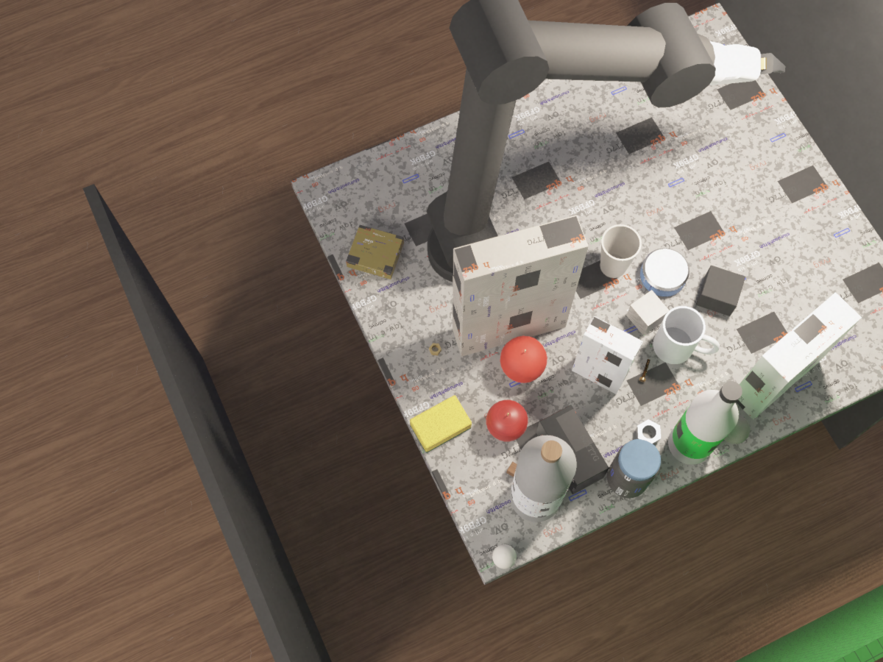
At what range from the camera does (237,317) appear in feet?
8.870

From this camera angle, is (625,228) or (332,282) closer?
(625,228)

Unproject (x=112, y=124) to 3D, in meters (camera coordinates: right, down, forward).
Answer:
(-0.864, -0.543, 2.898)

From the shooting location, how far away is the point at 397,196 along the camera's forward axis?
2.084 m

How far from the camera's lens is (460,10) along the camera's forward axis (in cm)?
145.5

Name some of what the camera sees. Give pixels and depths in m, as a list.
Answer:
- bottle (705, 424): 1.714 m
- box (516, 284): 1.725 m

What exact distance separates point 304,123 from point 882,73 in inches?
60.16

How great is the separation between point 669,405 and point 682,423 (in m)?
0.142

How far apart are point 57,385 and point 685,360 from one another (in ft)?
4.986

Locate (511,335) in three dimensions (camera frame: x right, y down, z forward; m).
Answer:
(0.124, 0.008, 1.945)

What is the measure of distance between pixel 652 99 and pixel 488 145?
244 mm

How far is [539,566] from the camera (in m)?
2.486

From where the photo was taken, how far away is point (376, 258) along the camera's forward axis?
201.0 cm

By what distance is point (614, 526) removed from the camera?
99.10 inches

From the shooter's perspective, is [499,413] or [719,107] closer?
[499,413]

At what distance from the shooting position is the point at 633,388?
6.389 feet

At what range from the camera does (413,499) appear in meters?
2.542

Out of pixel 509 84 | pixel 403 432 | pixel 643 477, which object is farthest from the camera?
pixel 403 432
